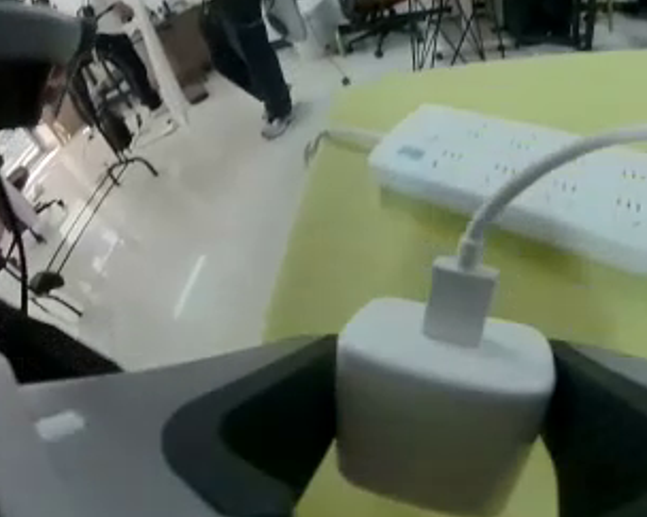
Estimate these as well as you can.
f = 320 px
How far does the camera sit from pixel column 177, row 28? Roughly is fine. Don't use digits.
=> Two hundred eighty-nine centimetres
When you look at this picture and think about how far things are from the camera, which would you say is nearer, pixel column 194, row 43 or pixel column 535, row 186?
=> Pixel column 535, row 186
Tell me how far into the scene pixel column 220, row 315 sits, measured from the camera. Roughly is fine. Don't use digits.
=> One hundred thirty-nine centimetres
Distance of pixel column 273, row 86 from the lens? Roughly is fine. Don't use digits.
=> One hundred eighty-three centimetres
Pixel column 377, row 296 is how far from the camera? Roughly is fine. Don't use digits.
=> Twenty centimetres
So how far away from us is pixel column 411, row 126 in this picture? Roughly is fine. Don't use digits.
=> Twenty-four centimetres
